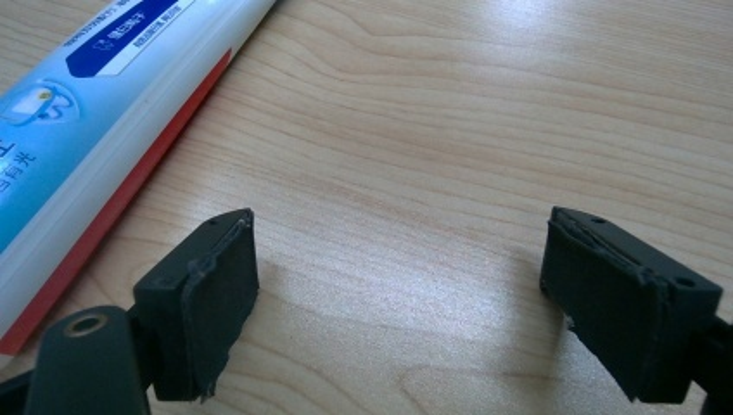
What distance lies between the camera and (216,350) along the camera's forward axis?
7.0cm

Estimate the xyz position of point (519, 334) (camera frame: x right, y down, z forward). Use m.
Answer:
(0.040, 0.033, 0.098)

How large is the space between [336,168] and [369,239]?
28 millimetres

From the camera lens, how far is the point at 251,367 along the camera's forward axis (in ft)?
0.311

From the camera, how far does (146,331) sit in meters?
0.061

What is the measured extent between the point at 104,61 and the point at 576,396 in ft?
0.501

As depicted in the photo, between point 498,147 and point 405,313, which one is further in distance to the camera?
point 498,147

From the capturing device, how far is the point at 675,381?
0.060m

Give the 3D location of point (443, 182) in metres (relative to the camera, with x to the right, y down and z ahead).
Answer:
(0.025, -0.008, 0.121)

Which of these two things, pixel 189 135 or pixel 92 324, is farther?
pixel 189 135

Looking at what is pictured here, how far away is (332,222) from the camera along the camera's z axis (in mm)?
114

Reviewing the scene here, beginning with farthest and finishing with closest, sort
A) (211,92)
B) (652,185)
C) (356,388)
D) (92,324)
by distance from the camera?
(211,92) → (652,185) → (356,388) → (92,324)

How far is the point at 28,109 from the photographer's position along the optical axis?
0.092 meters

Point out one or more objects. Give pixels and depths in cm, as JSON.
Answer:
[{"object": "tube", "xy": [95, 95], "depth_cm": 10.0}]

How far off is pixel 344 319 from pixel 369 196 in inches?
1.52

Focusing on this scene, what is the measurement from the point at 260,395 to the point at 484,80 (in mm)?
128

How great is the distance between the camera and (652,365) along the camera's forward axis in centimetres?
6.0

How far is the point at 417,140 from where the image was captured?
129mm
